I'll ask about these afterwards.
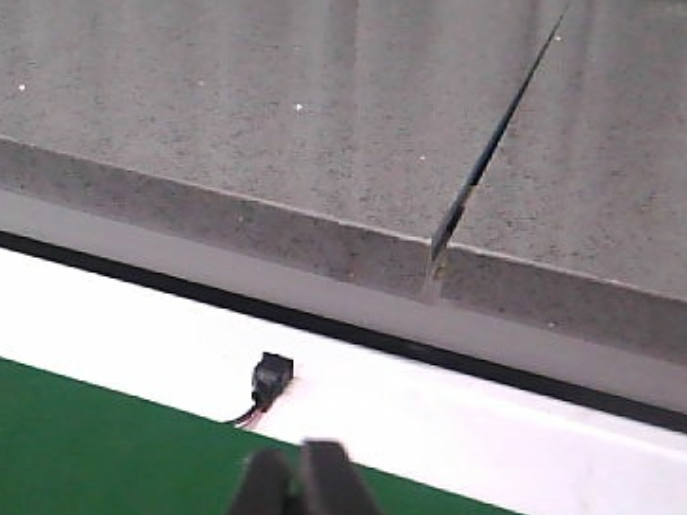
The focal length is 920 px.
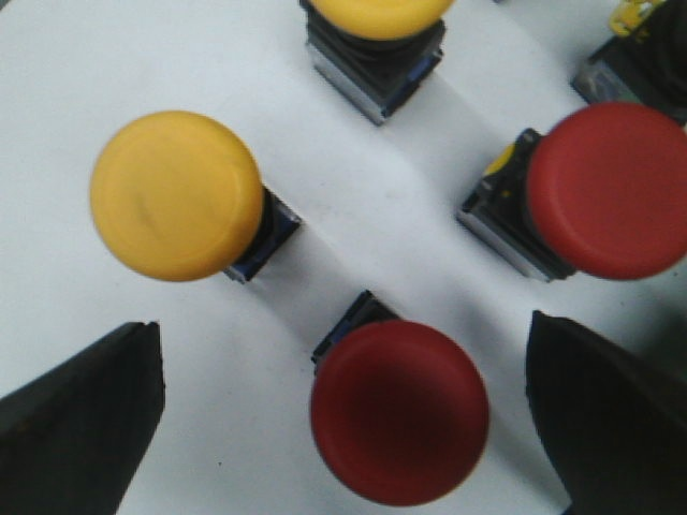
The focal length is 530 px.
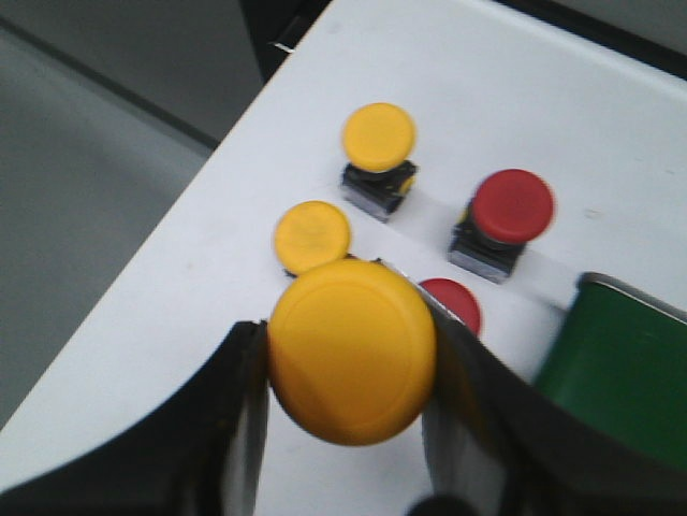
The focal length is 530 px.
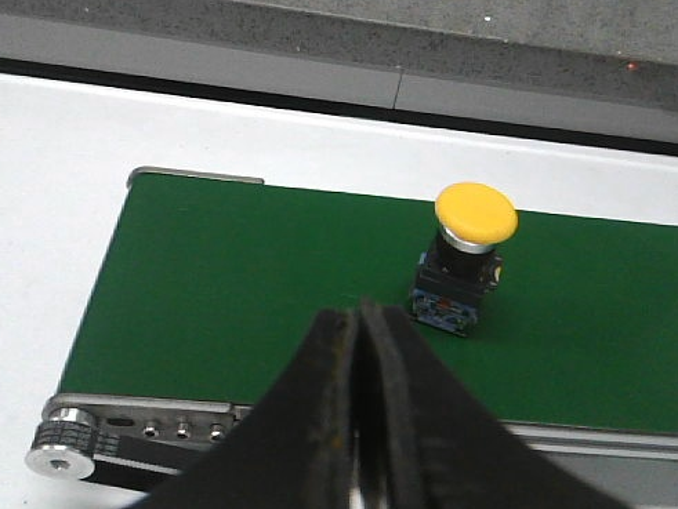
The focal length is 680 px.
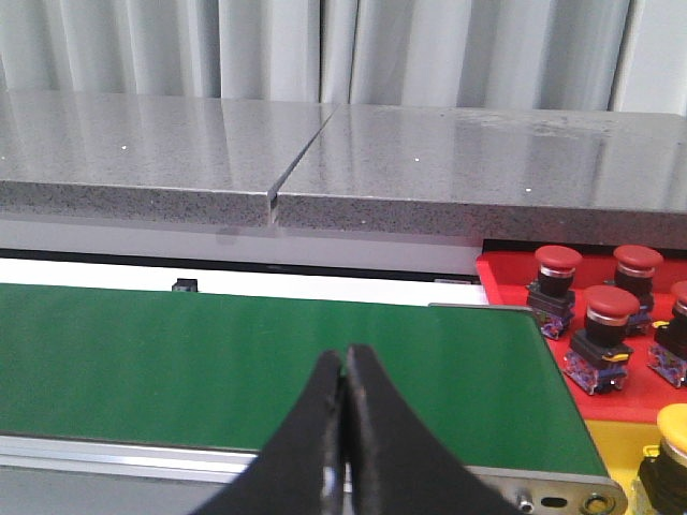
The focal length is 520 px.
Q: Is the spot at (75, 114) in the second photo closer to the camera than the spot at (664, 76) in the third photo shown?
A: yes
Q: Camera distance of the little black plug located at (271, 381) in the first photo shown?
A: 0.549m
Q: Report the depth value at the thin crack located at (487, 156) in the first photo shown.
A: 0.652m
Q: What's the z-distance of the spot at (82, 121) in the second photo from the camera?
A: 0.196m
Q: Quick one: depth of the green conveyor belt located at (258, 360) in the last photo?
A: 0.317m
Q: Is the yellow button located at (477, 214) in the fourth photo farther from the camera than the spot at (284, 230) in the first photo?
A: no
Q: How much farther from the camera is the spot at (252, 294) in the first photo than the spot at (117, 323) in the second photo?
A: 0.436m
